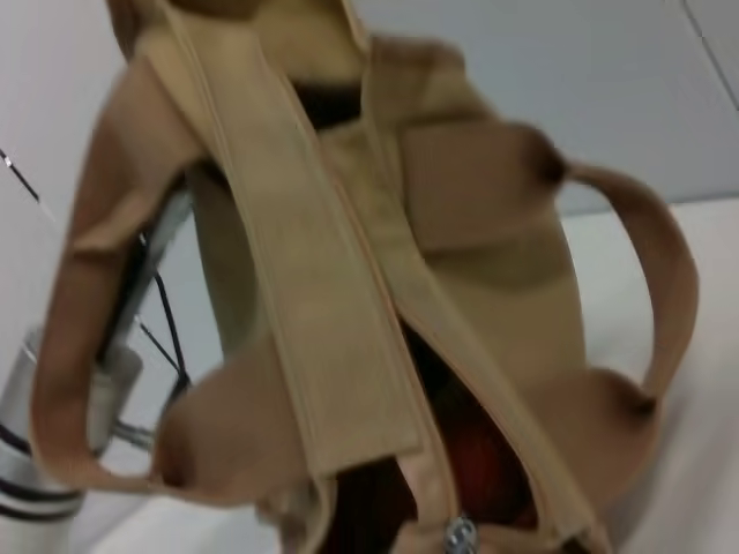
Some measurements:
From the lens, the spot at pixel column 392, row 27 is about 77.3 centimeters away.
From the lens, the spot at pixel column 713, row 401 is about 46.1 centimeters away.
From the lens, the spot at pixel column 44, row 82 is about 69.4 centimeters away.
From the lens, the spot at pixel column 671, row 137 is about 60.5 centimeters away.
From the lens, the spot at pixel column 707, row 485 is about 41.4 centimeters away.
